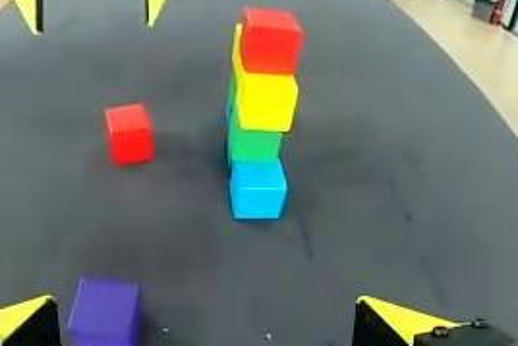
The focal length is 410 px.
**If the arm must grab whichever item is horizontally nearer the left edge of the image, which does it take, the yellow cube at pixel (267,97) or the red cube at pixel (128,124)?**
The red cube

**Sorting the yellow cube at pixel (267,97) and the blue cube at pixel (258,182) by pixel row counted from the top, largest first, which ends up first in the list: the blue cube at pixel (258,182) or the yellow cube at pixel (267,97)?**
The blue cube

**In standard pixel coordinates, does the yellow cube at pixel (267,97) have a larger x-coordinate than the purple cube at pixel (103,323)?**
Yes

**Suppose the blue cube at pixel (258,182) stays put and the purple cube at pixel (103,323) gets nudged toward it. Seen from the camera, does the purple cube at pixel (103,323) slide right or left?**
Right

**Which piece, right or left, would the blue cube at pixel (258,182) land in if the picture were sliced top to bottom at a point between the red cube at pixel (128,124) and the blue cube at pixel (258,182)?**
Right

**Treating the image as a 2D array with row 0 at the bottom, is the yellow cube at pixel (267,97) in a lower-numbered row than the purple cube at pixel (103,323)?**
No

